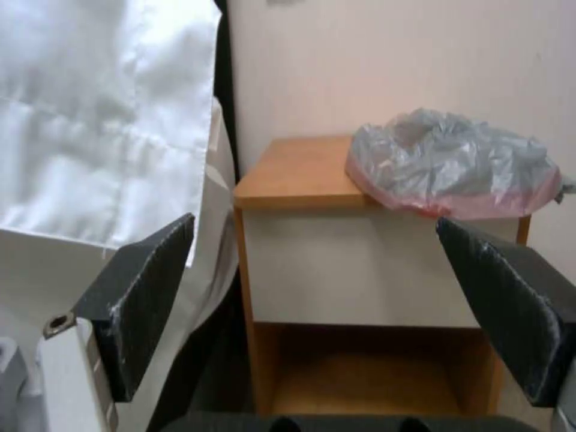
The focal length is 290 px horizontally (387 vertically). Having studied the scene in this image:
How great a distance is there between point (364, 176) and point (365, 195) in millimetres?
19

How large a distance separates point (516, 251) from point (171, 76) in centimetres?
15.2

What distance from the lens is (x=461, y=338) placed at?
54.0cm

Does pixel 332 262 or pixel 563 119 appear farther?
pixel 563 119

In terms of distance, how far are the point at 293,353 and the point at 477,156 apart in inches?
20.51

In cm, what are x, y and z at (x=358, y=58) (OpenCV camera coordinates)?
(15.4, -25.6, 63.5)

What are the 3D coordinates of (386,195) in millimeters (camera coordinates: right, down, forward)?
(106, -15, 316)

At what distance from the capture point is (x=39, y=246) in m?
0.151

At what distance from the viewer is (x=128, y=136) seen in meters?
0.148

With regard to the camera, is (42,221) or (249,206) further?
(249,206)

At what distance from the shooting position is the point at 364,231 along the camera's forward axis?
15.43 inches

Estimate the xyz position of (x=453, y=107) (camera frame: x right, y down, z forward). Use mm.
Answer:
(363, -177, 635)

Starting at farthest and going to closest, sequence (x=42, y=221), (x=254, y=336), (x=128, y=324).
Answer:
(x=254, y=336), (x=42, y=221), (x=128, y=324)

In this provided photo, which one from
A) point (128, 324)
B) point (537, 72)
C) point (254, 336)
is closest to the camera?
point (128, 324)

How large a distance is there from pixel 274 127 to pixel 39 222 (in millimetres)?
595

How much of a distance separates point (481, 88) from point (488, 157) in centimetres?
42.2

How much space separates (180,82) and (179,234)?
0.069m

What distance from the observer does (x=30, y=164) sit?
0.133m

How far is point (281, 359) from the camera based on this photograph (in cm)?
67.0

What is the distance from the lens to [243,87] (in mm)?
687

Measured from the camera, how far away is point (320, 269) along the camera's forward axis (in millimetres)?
418

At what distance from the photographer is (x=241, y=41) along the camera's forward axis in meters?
0.659

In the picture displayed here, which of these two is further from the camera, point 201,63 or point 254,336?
point 254,336
